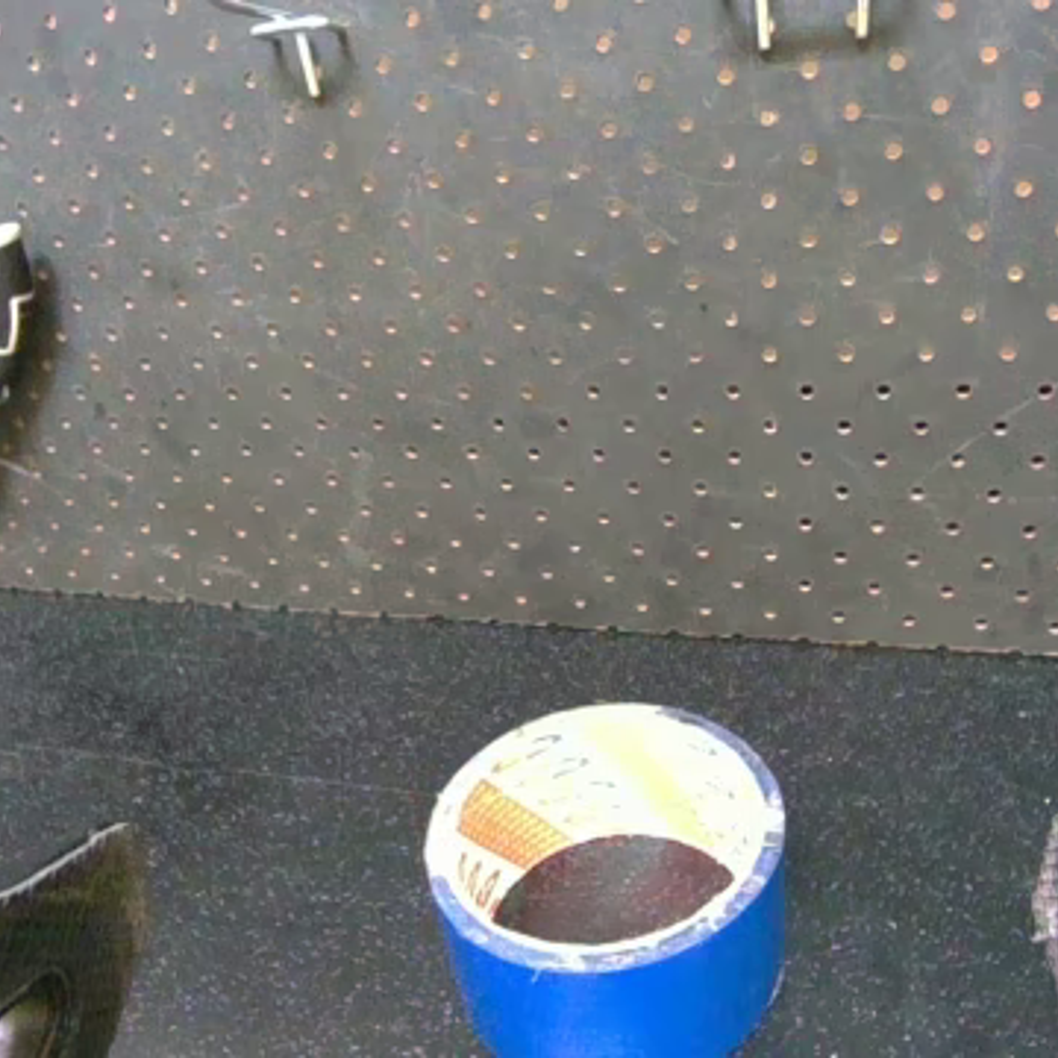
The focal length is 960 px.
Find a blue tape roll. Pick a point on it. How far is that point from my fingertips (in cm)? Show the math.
Where the fingertips would meet: pixel (601, 825), depth ≈ 9.8 cm
Blue tape roll: pixel (665, 994), depth ≈ 21.7 cm
Forward = object depth − fingertip depth = 21.7 − 9.8 = 11.9 cm
Right of the fingertips ≈ 1.5 cm
Down from the fingertips ≈ 7.4 cm
Total distance = √(forward² + right² + down²) = √(11.9² + 1.5² + 7.4²) = 14.1 cm
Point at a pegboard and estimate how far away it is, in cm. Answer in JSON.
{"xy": [965, 333], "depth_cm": 32.4}
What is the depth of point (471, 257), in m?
0.360
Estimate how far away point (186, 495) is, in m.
0.453
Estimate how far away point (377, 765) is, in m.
0.360
